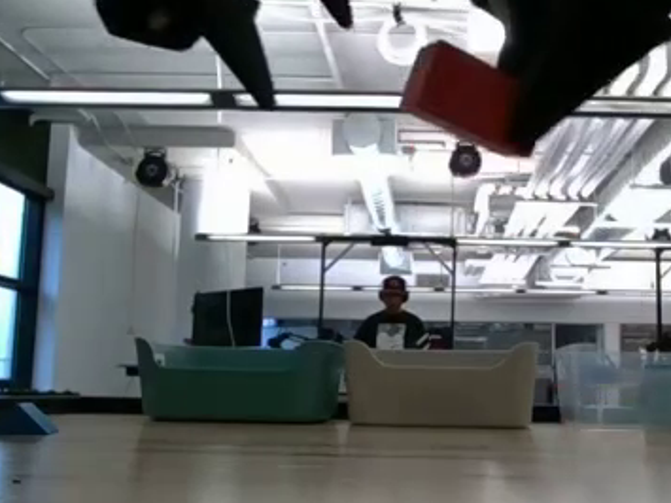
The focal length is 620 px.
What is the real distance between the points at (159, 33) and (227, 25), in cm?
7.4
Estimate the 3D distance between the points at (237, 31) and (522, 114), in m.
0.158
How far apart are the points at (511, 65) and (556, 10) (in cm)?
4.0
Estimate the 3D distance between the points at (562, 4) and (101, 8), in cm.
24.9
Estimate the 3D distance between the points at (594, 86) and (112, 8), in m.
0.259
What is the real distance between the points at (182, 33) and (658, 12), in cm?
28.5
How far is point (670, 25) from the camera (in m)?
0.257
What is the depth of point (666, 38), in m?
0.261
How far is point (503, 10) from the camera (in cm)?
31.2
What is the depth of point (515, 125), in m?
0.282
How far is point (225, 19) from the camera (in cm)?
31.9
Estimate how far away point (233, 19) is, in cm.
31.9
